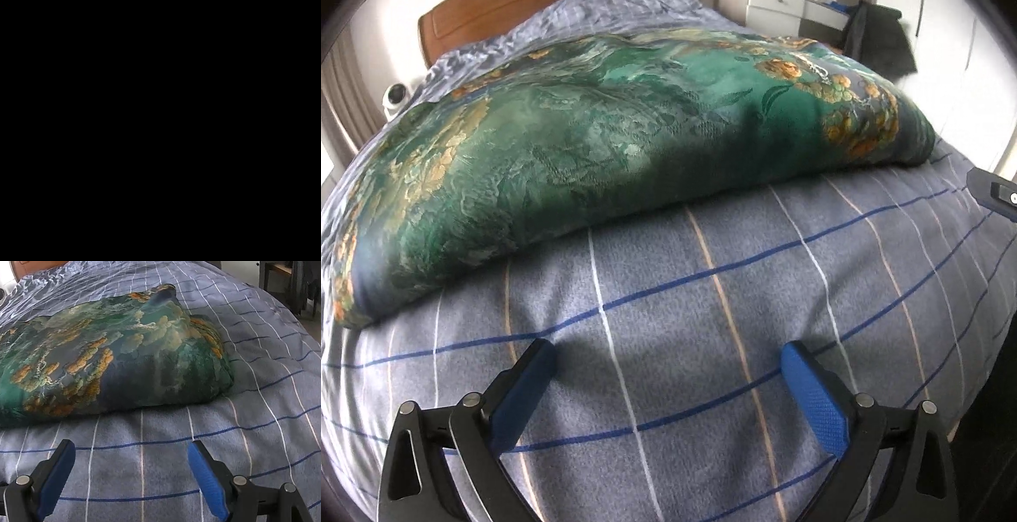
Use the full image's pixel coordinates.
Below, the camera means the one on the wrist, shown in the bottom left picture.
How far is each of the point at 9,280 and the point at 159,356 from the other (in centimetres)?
248.4

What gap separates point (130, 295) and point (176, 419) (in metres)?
0.266

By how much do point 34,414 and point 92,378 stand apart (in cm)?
9.1

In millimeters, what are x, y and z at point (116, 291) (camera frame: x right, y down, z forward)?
(-132, -321, 531)

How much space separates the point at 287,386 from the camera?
196 mm

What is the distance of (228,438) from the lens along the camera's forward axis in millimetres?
184

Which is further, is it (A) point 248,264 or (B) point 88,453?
(A) point 248,264

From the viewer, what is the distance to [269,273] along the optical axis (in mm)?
1507

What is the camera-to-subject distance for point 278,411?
0.184 metres

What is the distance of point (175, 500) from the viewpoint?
14.9 cm

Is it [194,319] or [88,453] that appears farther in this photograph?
[194,319]

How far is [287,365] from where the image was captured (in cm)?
22.1

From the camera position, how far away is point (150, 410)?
220 mm

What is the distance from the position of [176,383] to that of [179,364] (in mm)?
20

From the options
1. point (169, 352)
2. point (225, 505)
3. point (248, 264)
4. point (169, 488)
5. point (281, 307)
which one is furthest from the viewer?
point (248, 264)

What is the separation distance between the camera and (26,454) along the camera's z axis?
17.4 cm

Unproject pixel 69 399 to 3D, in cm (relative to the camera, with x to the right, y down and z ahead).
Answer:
(-9.8, 0.9, 18.7)
